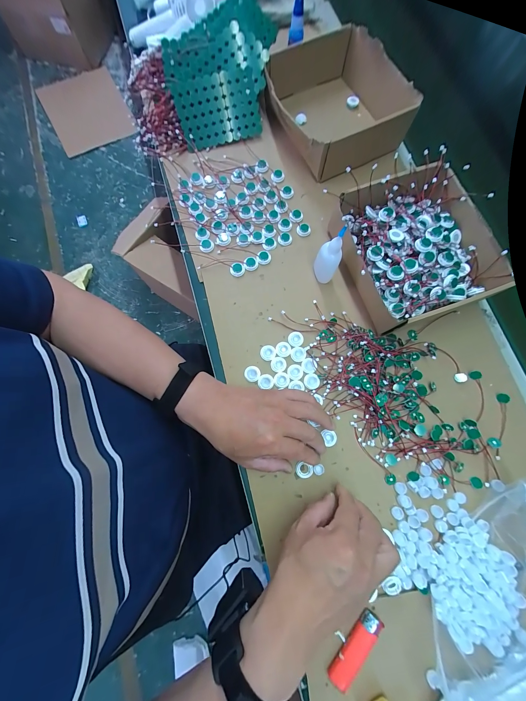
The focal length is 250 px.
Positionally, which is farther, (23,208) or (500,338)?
(23,208)

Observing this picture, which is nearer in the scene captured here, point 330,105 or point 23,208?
point 330,105

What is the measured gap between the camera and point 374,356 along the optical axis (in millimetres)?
370

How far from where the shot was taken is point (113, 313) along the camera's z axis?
31.7cm

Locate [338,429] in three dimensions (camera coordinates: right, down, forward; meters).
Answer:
(0.106, 0.111, 0.354)

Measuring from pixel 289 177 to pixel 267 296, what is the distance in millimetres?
226

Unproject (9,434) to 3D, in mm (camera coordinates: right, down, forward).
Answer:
(-186, 61, 186)

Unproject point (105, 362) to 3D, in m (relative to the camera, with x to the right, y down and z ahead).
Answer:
(-0.187, 0.014, 0.301)

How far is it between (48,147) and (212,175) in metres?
1.569

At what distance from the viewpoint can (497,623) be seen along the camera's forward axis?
0.287 m

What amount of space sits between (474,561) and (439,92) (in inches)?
63.57

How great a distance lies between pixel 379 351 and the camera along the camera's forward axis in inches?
14.57

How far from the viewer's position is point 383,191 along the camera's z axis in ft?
1.274

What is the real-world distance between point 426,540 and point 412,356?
0.238 m

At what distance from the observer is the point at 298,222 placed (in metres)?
0.427

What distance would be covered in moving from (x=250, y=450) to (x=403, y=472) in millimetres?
217

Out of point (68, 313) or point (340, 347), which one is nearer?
point (68, 313)

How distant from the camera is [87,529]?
20.4cm

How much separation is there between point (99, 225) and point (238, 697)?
156.8 cm

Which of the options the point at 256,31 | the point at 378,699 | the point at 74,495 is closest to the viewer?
the point at 74,495

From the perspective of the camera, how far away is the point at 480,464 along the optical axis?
34.4 cm

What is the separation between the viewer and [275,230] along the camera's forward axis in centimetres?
41.8

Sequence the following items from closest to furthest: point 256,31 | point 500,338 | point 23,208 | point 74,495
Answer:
point 74,495 < point 500,338 < point 256,31 < point 23,208
